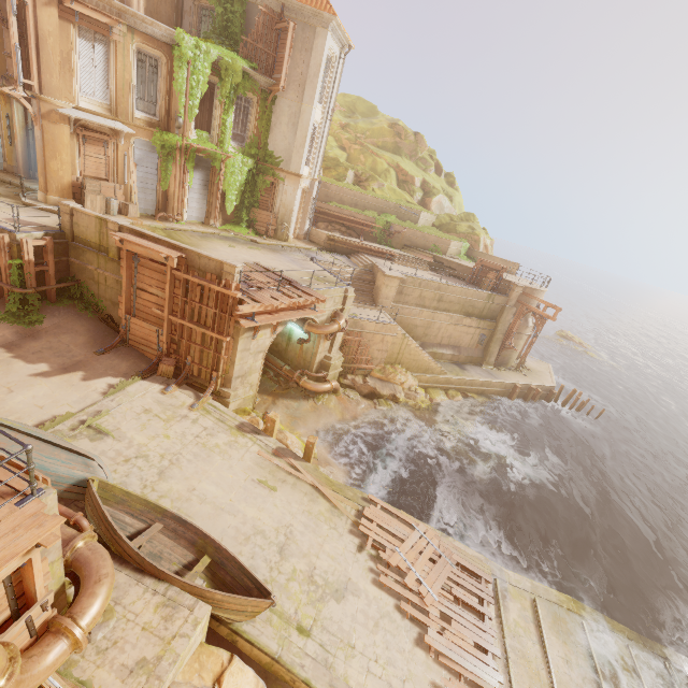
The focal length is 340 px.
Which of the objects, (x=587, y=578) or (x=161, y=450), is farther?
(x=587, y=578)

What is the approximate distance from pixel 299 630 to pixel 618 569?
16.4 meters

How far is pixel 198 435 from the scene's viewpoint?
1238 centimetres

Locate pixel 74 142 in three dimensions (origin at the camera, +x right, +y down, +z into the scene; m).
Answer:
(-12.89, -9.65, 16.47)

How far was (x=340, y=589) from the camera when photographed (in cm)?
1012

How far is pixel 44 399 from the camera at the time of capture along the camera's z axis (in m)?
11.1

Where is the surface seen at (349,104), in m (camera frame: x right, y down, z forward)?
(0.69, -27.92, 40.16)

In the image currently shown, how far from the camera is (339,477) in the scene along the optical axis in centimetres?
1550

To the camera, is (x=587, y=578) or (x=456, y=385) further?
(x=456, y=385)

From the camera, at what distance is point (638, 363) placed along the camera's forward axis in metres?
56.0

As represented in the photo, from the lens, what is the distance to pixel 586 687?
10586 mm

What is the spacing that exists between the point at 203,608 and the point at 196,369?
29.8ft

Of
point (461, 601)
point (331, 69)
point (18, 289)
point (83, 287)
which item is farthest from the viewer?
point (331, 69)

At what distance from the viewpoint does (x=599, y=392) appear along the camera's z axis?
38.1 meters

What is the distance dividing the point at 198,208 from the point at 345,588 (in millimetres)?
21733

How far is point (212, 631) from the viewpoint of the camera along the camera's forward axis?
8477 mm

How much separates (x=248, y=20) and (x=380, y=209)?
593 inches

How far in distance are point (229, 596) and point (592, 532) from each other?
19182 mm

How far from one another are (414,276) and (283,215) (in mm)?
10033

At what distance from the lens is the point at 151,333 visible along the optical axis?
46.3 ft

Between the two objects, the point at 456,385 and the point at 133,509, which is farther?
the point at 456,385

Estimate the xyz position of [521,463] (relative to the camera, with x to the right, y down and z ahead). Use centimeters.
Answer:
(1093, 737, 2114)

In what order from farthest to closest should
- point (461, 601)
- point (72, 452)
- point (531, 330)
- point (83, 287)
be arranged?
point (531, 330) → point (83, 287) → point (461, 601) → point (72, 452)
